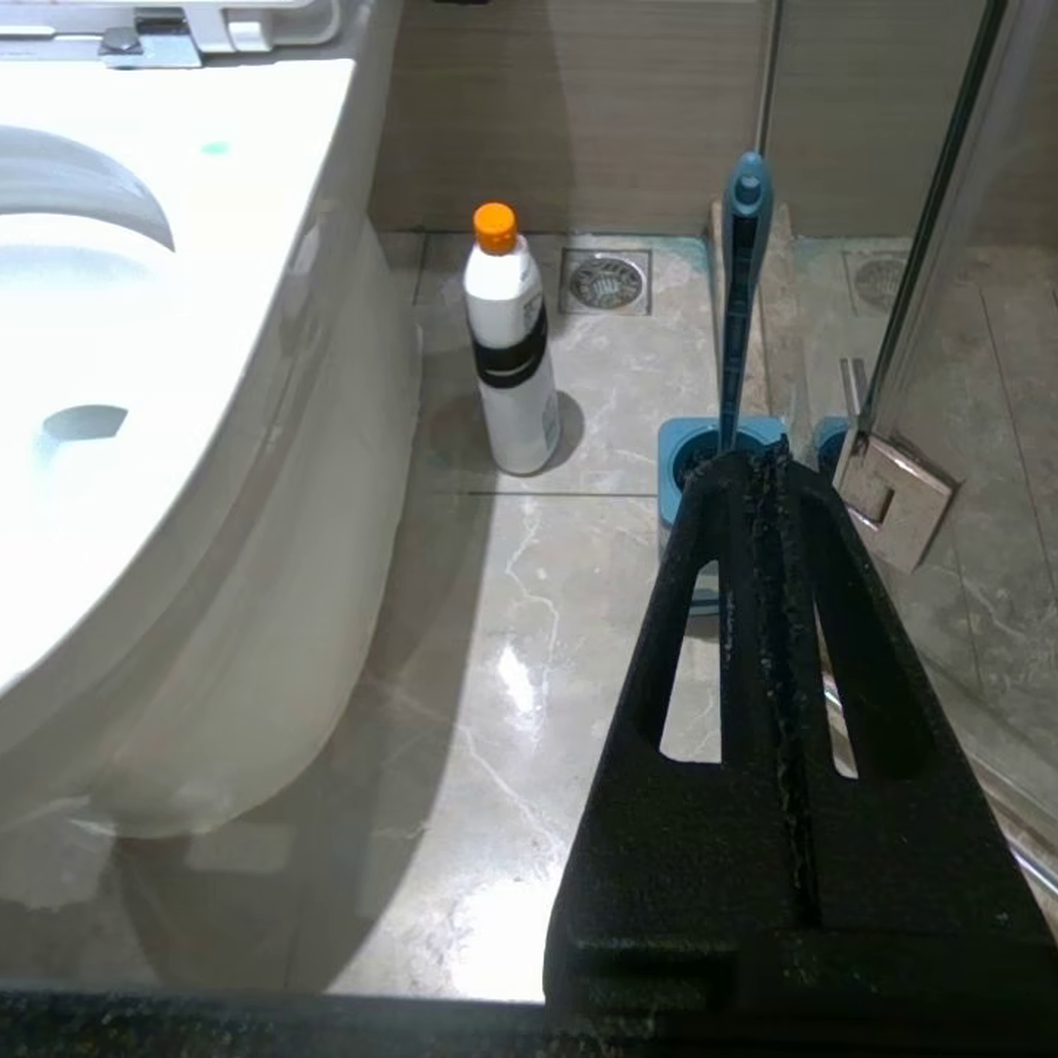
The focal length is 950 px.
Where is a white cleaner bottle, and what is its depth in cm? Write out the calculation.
Location: (500, 269)
Endpoints: (473, 344), (546, 333)
Span in the image = sqrt((546 - 473)^2 + (344 - 333)^2) = 74 px
Actual span: about 5.6 cm
Distance from the camera = focal length * actual span / span in the image = 950 * 5.6 / 74 = 71.9 cm
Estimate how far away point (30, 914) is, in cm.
66.9
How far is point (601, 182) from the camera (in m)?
0.944
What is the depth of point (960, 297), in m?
0.404
